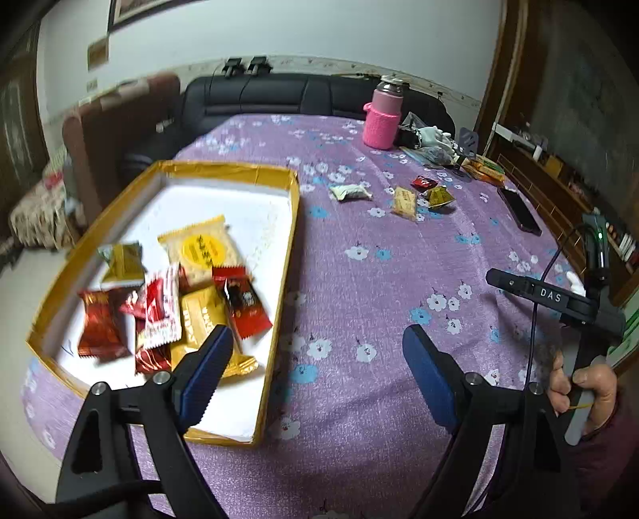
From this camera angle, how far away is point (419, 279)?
259 mm

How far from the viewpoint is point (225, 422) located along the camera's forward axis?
13.7cm

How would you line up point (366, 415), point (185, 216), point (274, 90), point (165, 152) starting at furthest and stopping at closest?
point (274, 90) → point (165, 152) → point (185, 216) → point (366, 415)

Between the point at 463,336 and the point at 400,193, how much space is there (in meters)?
0.246

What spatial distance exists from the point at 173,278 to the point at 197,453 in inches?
5.35

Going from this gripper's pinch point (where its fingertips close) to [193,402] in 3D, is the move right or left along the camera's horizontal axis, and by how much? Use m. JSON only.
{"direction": "left", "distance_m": 0.042}

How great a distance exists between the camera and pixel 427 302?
0.238 m

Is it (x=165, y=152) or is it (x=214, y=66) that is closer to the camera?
(x=165, y=152)

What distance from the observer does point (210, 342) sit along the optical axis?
0.093 meters

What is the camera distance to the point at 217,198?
312 mm

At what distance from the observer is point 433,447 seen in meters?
0.134

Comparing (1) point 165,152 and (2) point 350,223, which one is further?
(1) point 165,152

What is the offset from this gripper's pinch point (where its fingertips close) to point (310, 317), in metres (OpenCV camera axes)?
(-0.006, 0.013, 0.082)

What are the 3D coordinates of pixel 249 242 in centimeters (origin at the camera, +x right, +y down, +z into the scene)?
(-7.4, -2.3, 26.4)

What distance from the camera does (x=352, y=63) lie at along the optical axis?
4.039 feet

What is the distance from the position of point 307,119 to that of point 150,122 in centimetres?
117.1

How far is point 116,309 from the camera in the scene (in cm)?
16.5

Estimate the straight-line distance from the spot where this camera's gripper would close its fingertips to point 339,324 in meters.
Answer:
0.085

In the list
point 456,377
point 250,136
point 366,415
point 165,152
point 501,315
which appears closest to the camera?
point 456,377

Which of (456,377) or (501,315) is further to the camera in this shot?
(501,315)

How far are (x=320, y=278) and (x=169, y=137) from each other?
1.435m

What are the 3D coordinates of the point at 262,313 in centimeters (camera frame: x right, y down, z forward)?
(-4.5, 4.1, 19.6)

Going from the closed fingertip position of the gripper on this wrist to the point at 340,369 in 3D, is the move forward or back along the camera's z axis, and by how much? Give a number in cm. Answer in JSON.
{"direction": "forward", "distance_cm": 5.0}

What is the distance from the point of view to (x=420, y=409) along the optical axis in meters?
0.159

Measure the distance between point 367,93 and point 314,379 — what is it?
62.65 inches

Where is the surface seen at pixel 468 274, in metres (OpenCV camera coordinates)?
(0.195, 0.014, 0.274)

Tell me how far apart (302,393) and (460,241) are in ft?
0.997
